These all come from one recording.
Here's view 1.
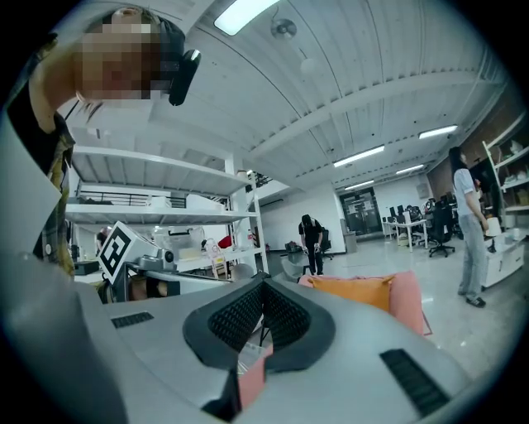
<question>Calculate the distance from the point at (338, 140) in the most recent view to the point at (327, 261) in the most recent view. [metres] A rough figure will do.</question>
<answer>The distance is about 3.5 meters.</answer>
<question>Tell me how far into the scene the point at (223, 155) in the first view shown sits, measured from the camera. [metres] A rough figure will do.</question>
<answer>Roughly 2.0 meters from the viewpoint.</answer>
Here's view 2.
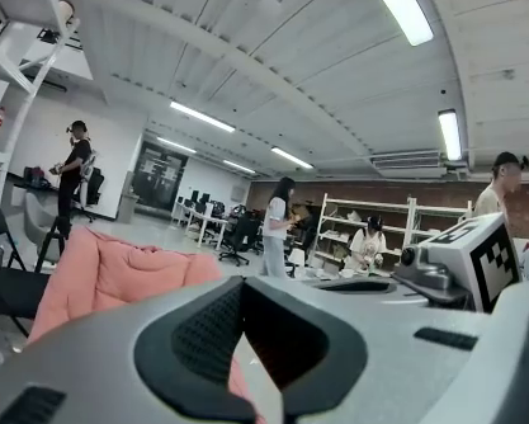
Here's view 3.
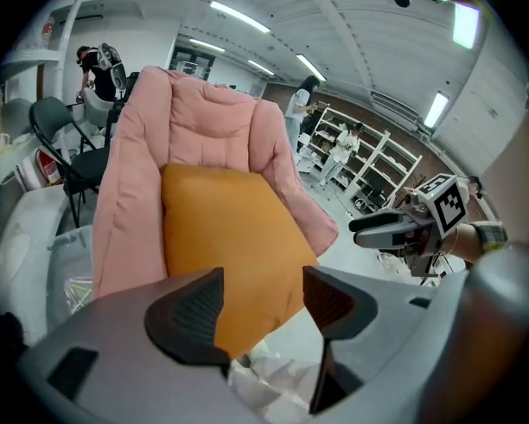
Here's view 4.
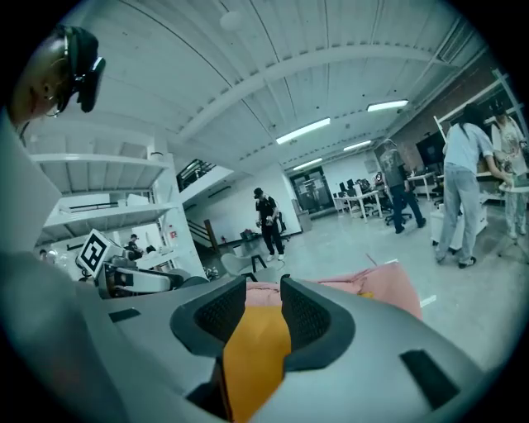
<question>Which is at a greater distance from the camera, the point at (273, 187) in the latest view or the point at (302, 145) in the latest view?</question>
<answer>The point at (273, 187) in the latest view, it's more distant.</answer>
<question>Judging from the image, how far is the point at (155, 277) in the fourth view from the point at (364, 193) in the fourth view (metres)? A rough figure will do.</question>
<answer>It's about 4.1 meters.</answer>
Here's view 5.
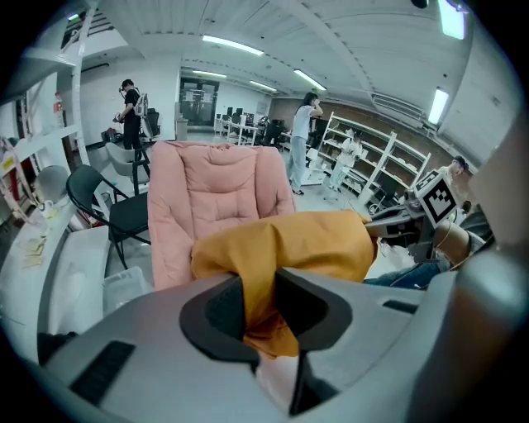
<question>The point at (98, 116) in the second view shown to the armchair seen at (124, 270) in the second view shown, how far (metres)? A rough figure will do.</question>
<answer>About 4.6 meters, straight-line.</answer>
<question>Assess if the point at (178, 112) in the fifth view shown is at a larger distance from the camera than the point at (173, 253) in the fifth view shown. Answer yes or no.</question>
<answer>Yes.</answer>
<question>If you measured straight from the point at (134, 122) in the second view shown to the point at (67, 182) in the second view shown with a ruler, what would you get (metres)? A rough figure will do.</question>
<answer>My estimate is 2.7 meters.</answer>
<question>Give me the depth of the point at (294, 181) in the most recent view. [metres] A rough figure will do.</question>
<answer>Looks like 2.1 meters.</answer>
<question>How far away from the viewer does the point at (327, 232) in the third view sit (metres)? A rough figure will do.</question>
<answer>I'd estimate 0.4 meters.</answer>
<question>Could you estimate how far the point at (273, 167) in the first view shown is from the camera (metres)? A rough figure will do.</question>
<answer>Depth: 3.1 meters.</answer>
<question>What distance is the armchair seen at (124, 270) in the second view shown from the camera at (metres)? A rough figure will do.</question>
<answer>0.6 meters from the camera.</answer>
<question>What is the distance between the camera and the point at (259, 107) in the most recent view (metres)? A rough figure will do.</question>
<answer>Close to 5.1 meters.</answer>
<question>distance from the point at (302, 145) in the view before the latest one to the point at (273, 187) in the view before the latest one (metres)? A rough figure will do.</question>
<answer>Close to 1.8 meters.</answer>
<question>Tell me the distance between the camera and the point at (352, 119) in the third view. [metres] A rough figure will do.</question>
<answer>Its depth is about 2.8 meters.</answer>
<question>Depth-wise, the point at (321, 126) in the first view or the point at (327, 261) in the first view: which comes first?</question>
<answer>The point at (321, 126) in the first view is closer to the camera.</answer>
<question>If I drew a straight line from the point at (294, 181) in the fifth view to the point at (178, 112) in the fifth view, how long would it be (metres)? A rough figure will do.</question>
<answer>I get 4.1 meters.</answer>
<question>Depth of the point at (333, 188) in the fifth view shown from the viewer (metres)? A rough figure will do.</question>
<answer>It's roughly 2.9 meters from the lens.</answer>
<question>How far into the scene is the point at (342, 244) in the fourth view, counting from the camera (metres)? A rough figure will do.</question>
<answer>The point at (342, 244) in the fourth view sits about 2.3 meters away.</answer>
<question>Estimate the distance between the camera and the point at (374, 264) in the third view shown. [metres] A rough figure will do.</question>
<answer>Approximately 1.6 meters.</answer>
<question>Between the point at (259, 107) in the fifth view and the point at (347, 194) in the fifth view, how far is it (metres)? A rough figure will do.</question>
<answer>approx 5.6 meters</answer>
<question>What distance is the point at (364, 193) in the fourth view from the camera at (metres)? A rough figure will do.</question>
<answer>Depth: 2.9 meters.</answer>
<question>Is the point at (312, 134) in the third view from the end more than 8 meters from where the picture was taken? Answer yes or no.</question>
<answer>No.</answer>
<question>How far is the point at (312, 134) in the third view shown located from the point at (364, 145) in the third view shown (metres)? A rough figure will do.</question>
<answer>roughly 1.7 meters</answer>
